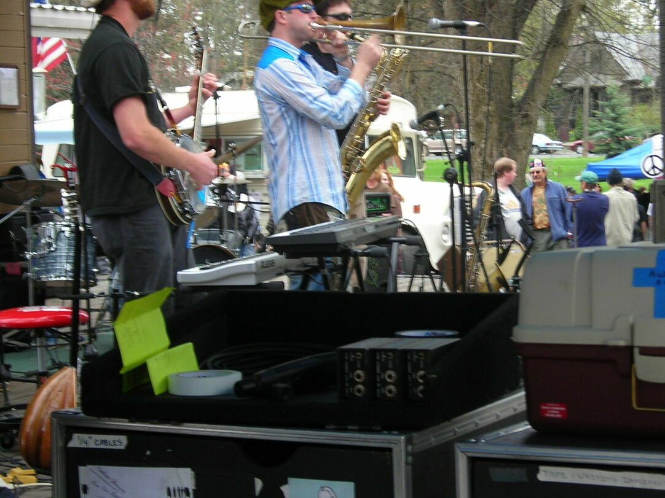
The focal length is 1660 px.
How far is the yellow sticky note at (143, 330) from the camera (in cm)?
248.0
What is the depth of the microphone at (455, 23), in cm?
680.0
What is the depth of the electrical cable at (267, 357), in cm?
272.0
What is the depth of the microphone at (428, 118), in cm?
760.0
